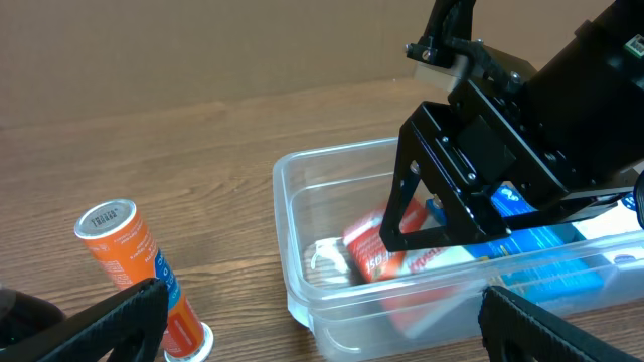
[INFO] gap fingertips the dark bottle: 202 millimeters.
